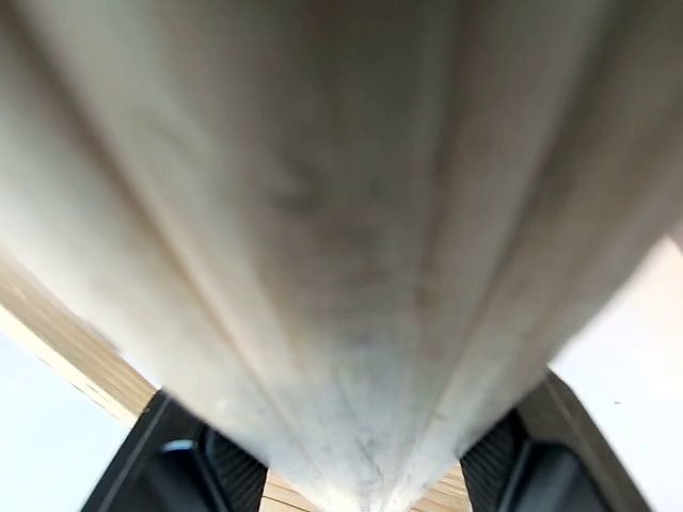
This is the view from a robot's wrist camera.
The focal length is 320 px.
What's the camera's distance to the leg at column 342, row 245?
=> Close to 4.5cm.
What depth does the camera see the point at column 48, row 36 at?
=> Roughly 4.0cm from the viewpoint.
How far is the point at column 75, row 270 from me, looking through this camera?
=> Around 4.6cm.
